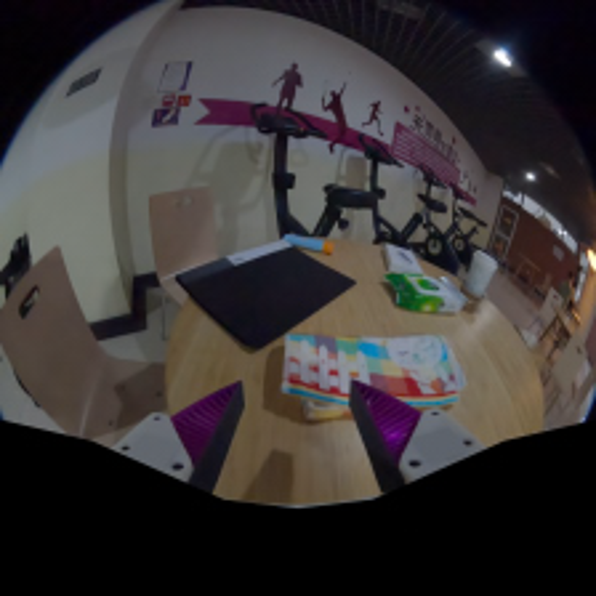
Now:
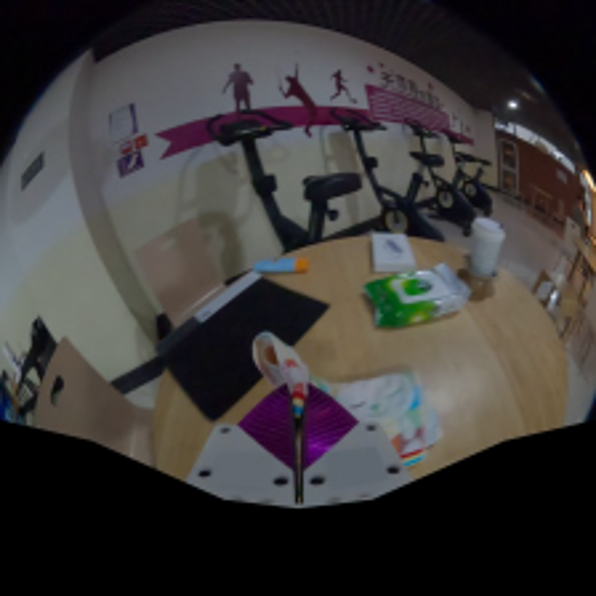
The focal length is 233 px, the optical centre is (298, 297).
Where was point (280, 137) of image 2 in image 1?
[307, 143]
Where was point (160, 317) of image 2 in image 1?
[138, 279]
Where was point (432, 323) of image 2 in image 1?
[436, 315]
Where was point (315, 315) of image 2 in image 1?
[344, 286]
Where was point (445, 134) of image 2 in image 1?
[452, 188]
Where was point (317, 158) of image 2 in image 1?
[332, 174]
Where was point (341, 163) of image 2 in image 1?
[350, 186]
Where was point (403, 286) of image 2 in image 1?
[417, 281]
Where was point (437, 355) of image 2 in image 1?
[443, 337]
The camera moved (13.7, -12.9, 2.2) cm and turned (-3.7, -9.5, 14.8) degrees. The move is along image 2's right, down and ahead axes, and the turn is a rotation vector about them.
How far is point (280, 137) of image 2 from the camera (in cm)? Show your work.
In image 1: (307, 143)
Lens distortion: too large to triangulate
Estimated depth ≈ 164.1 cm
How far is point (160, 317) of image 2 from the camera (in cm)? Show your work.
In image 1: (138, 279)
Lens distortion: too large to triangulate
Estimated depth ≈ 177.0 cm
